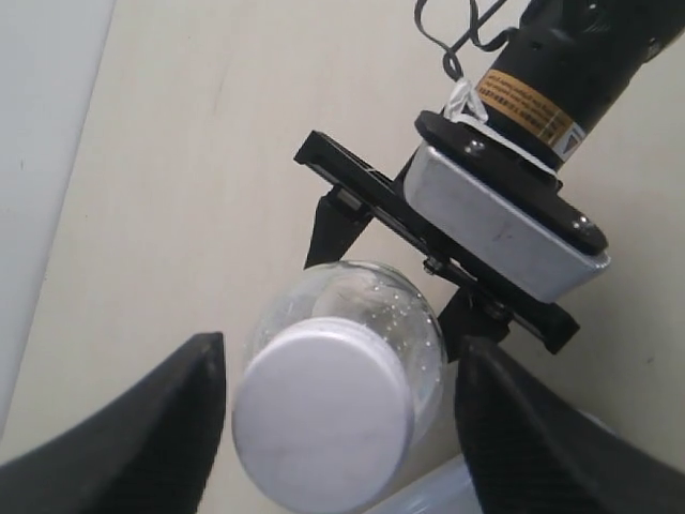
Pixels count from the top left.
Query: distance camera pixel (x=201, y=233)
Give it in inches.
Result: 15 inches.
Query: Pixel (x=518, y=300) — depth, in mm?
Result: About 255 millimeters.
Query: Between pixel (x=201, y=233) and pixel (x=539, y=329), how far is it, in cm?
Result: Straight line: 24 centimeters.
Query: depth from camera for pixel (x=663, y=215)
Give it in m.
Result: Approximately 0.29 meters.
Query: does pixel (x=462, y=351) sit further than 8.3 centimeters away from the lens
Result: Yes.
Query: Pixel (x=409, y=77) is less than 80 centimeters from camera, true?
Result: Yes.
